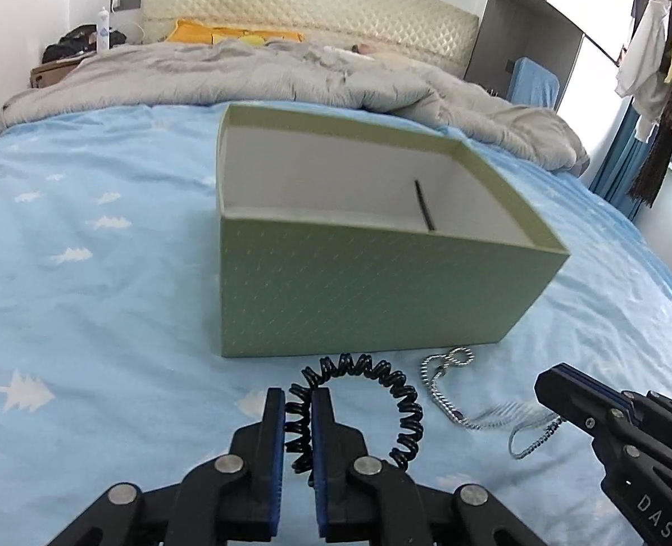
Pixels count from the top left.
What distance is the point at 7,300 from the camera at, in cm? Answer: 18.3 cm
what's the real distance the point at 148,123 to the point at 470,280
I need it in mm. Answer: 516 mm
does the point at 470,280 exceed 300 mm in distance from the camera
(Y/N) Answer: N
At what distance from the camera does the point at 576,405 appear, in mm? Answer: 122 mm
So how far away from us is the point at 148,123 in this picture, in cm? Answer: 45.7 cm
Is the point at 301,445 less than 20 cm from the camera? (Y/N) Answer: Y
